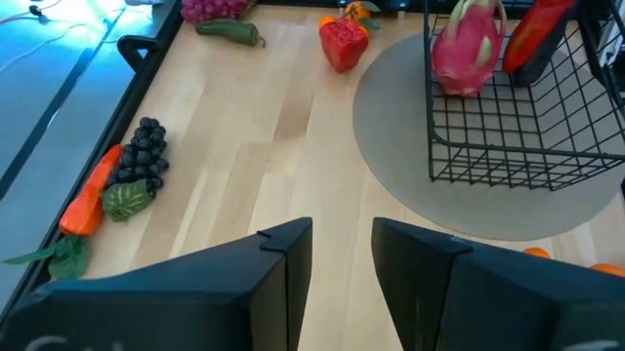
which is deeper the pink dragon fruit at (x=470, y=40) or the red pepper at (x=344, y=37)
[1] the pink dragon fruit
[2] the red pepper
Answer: 2
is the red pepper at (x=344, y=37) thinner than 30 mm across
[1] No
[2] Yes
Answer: 1
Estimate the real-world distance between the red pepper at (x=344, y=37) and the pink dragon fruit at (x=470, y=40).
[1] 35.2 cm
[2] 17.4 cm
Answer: 2
